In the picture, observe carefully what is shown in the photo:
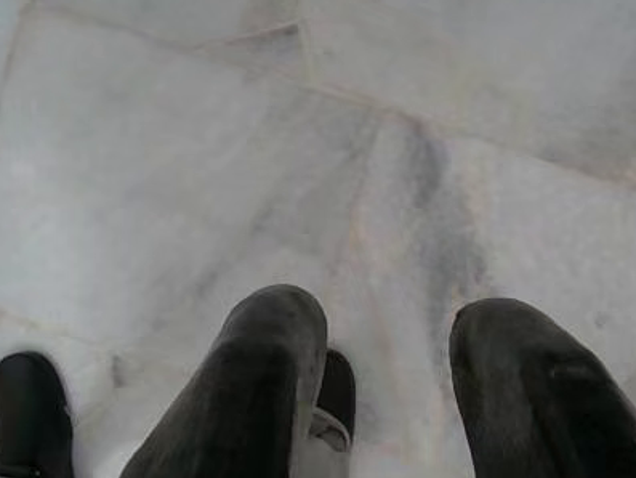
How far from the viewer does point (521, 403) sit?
69mm

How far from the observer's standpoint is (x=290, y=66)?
0.658 meters

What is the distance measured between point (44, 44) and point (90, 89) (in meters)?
0.067

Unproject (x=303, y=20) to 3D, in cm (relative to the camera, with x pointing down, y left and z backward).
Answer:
(-22.0, 1.5, -66.0)

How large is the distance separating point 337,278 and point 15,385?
1.110 ft

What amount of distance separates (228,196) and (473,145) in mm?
251

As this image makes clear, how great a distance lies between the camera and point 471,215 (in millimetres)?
635

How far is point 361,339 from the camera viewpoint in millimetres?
640

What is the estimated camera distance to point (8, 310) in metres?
0.670

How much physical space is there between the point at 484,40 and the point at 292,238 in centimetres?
27.5

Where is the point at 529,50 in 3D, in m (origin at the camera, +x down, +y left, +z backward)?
(-0.187, -0.209, -0.639)

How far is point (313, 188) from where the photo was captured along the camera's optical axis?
0.650 meters

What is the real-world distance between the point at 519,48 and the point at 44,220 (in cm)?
51.2

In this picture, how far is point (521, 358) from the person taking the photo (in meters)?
0.075

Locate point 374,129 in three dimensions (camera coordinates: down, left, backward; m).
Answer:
(-0.110, -0.055, -0.648)

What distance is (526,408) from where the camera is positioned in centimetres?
6.8

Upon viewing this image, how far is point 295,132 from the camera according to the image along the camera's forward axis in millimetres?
654

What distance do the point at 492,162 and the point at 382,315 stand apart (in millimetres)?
187
